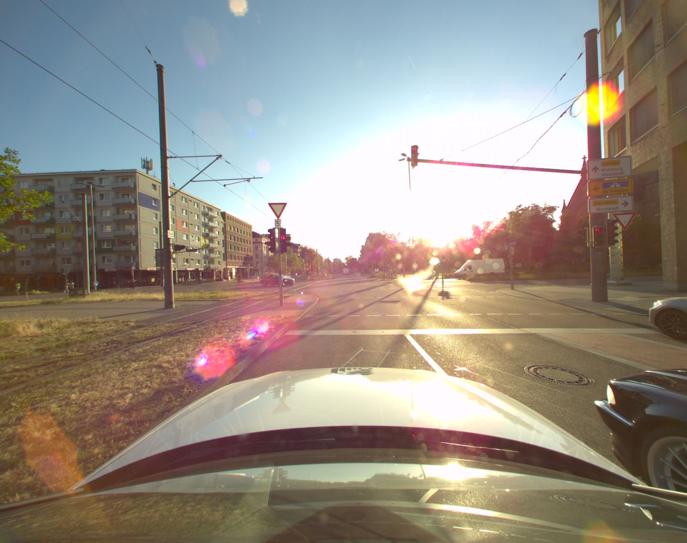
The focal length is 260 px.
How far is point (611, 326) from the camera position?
22.4ft

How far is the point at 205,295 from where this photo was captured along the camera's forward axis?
1683cm

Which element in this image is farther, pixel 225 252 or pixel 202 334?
pixel 225 252

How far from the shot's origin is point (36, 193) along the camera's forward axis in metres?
7.91

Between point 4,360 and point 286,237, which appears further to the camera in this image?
point 286,237

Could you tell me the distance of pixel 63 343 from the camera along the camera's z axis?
20.1ft

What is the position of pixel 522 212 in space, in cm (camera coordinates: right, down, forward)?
(3080, -1006, 4547)

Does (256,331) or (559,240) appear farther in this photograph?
(559,240)

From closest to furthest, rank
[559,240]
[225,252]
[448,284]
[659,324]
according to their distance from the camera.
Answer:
[659,324]
[448,284]
[559,240]
[225,252]

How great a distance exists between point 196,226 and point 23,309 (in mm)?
56614

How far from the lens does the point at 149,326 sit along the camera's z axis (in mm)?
8198

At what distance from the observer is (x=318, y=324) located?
7.52 metres

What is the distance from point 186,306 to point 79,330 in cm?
514

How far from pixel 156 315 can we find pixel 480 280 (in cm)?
2885

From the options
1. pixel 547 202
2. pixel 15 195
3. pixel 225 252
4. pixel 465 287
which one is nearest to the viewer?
pixel 15 195

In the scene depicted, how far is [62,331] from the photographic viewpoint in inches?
296

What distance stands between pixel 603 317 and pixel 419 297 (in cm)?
761

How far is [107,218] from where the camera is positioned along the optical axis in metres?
46.2

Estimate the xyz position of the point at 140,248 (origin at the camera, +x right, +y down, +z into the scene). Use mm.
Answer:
(-37639, -3805, 46603)

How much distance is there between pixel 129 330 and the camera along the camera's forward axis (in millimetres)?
7613

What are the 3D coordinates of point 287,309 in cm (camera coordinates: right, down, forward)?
(-248, 160, 1045)

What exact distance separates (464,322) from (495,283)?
830 inches

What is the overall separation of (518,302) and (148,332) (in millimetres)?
14213
